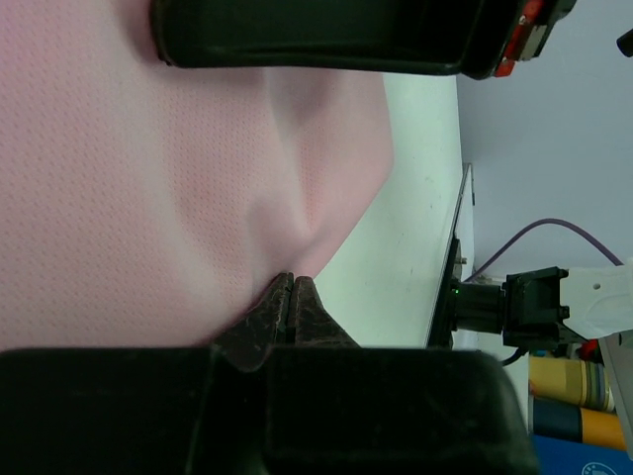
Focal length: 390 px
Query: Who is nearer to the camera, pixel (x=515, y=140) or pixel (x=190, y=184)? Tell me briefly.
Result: Of pixel (x=515, y=140) and pixel (x=190, y=184), the shallower in depth is pixel (x=190, y=184).
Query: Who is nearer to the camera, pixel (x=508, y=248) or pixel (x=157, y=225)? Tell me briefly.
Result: Of pixel (x=508, y=248) and pixel (x=157, y=225), the shallower in depth is pixel (x=157, y=225).
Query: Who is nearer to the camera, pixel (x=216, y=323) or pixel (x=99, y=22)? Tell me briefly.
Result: Of pixel (x=216, y=323) and pixel (x=99, y=22), the shallower in depth is pixel (x=99, y=22).
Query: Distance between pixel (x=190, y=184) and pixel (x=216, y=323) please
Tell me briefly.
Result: The distance from pixel (x=190, y=184) to pixel (x=216, y=323) is 4 cm.
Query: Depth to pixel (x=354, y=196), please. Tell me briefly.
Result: The distance from the camera to pixel (x=354, y=196) is 18 cm.
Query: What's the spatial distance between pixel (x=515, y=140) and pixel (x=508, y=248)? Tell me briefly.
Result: Pixel (x=515, y=140) and pixel (x=508, y=248) are 25 cm apart.
